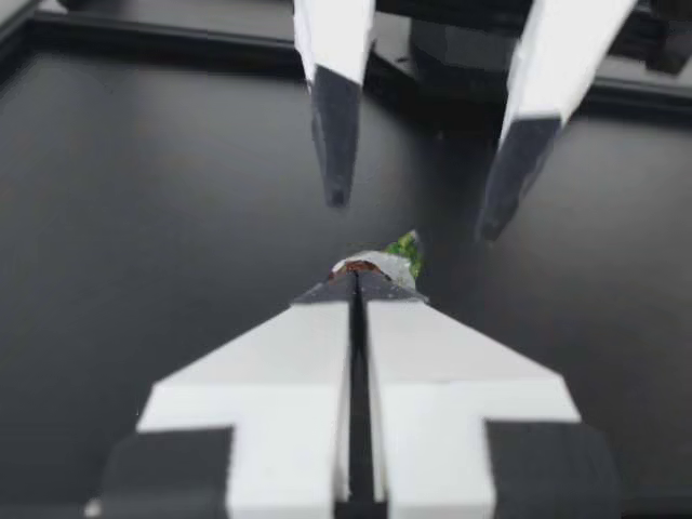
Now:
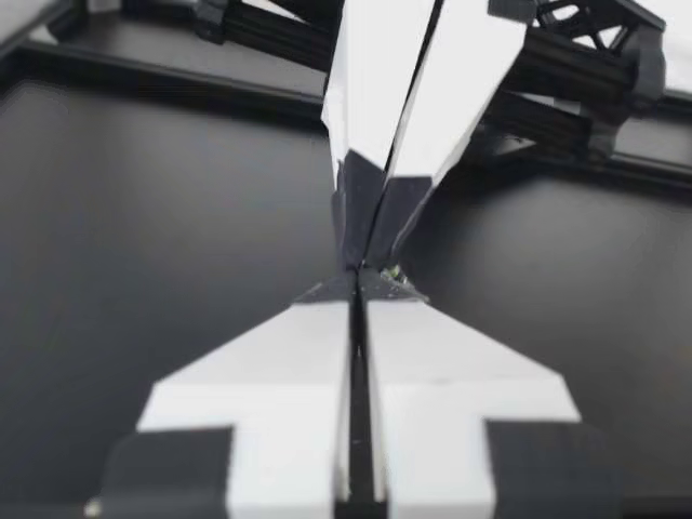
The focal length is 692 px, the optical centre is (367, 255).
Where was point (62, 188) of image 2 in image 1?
[80, 161]
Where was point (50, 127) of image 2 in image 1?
[64, 99]
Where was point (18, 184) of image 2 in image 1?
[37, 160]
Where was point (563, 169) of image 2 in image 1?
[596, 105]
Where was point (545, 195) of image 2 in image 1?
[577, 134]
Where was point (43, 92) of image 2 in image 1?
[56, 63]
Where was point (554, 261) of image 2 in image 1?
[588, 203]
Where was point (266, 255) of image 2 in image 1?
[289, 216]
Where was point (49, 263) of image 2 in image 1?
[71, 238]
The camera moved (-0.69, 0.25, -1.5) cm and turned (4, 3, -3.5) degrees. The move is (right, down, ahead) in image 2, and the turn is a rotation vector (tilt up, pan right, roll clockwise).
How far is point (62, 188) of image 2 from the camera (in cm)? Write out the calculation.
Same point in image 1: (80, 161)
Lens distortion: small
Corrected for the turn = (80, 161) rotated by (-4, -3, 3.5) degrees = (44, 190)
Shift in x = 44 - 62 = -18 px
Pixels from centre = 44 - 367 = -323 px
Depth = (focal length * move right - pixels from centre * move ahead) / shift = (692 * (-0.69) - (-323) * (-1.5)) / (-18) = (-477.48 - 484.5) / (-18) = -961.98 / (-18) = 53.4 cm
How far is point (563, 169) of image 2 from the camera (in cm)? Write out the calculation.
Same point in image 1: (596, 105)
Lens distortion: small
Corrected for the turn = (596, 105) rotated by (-4, -3, 3.5) degrees = (561, 170)
Shift in x = 561 - 563 = -2 px, too small to triangulate
Depth by eye ≈ 62.5 cm
